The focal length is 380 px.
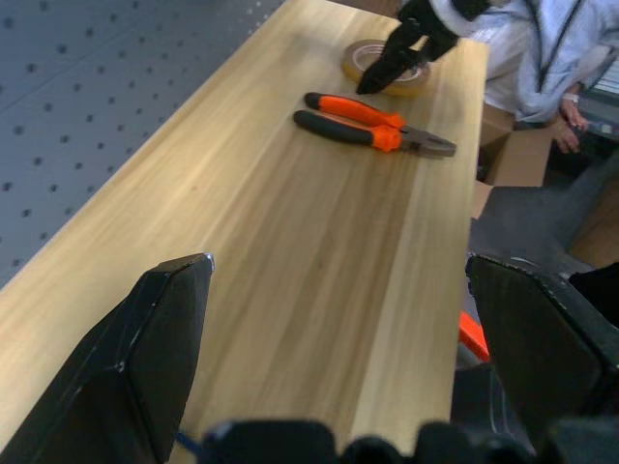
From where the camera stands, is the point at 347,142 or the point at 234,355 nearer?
the point at 234,355

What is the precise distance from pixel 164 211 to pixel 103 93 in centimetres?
9.1

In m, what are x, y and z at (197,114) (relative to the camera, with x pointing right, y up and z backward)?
(-0.103, 0.111, -0.352)

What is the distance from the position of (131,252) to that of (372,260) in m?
0.174

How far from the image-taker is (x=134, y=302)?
0.070m

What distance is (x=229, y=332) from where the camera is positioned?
24.2cm

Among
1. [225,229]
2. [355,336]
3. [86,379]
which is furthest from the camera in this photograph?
[225,229]

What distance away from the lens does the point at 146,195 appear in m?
0.293

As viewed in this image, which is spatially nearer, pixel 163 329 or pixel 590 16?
pixel 163 329

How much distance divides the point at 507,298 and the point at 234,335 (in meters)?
0.188

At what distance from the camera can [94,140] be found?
269mm

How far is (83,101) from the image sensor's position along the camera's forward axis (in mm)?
248

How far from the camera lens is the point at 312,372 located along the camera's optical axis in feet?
0.769

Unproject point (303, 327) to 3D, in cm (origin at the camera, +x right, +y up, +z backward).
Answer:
(-0.4, -6.1, -25.0)

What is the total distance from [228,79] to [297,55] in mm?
93

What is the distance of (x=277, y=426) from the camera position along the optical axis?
0.157 feet

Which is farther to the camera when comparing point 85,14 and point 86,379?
point 85,14

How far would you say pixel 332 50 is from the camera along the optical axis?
45.1 centimetres

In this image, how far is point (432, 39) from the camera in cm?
34.6

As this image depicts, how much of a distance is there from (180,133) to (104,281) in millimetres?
150

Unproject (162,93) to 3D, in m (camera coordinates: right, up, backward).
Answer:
(-0.127, 0.122, -0.327)

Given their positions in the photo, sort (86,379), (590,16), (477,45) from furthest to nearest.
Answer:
(590,16), (477,45), (86,379)

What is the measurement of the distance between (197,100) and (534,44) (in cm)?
95.1
